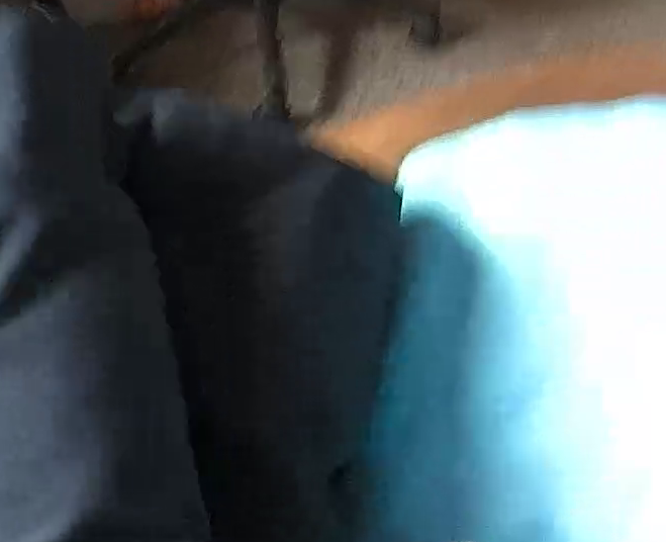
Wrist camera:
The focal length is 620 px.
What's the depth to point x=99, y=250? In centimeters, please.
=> 9.3 centimeters
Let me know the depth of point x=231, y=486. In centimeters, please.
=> 10.5 centimeters
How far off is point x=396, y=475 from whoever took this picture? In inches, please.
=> 5.1 inches
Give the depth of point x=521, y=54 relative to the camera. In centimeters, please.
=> 114.2 centimeters
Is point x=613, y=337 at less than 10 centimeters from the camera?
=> no
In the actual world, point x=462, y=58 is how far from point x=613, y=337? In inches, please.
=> 43.8 inches
